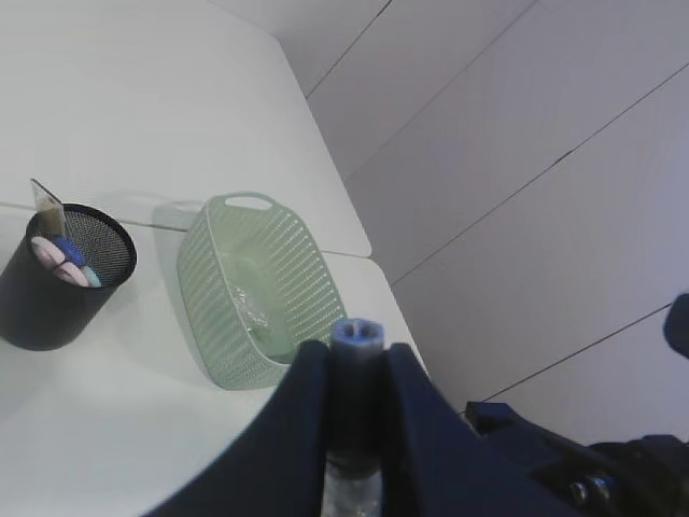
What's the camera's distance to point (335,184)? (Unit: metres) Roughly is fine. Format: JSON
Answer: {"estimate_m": 1.01}
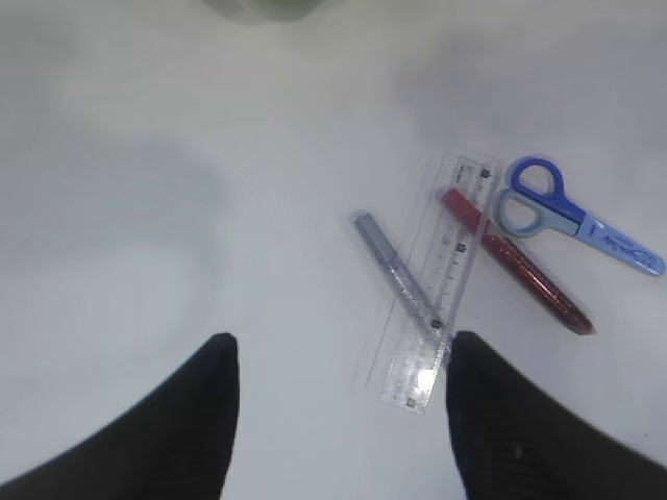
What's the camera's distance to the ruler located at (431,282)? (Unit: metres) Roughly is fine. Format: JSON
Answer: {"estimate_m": 0.33}
